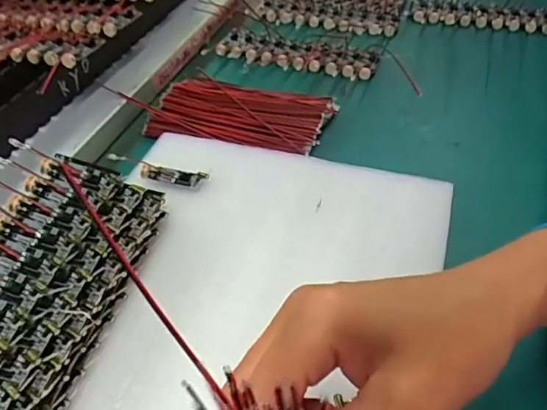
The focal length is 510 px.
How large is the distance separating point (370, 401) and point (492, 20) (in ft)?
1.613

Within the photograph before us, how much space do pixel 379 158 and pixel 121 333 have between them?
22.0 centimetres

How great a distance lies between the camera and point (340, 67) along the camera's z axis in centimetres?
47.8

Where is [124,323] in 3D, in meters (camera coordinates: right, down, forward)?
(-0.080, 0.064, 0.275)

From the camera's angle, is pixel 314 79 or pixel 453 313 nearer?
pixel 453 313

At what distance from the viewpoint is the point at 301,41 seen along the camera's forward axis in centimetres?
51.0

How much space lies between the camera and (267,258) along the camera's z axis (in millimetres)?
309

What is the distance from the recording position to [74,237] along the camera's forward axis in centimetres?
27.4

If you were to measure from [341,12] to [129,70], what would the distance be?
243 mm

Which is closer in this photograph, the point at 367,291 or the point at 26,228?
the point at 367,291

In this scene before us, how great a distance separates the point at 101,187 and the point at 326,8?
0.378 m

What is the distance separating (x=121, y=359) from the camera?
10.26 inches

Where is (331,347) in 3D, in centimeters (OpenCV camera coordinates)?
(1.7, 4.3, 15.4)

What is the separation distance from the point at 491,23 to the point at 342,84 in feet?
0.646

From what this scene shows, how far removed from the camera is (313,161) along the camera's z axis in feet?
1.201

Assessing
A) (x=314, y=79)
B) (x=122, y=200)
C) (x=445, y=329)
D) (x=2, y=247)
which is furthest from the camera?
(x=314, y=79)

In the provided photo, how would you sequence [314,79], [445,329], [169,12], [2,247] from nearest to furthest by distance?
[445,329], [2,247], [314,79], [169,12]

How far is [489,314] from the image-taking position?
0.545 feet

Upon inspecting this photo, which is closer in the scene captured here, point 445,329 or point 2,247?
point 445,329

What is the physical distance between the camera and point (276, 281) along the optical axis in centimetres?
29.7

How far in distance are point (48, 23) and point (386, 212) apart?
33.2 centimetres

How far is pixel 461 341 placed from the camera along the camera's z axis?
158 millimetres

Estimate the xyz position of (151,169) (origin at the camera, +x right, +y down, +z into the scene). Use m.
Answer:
(-0.085, -0.025, 0.359)
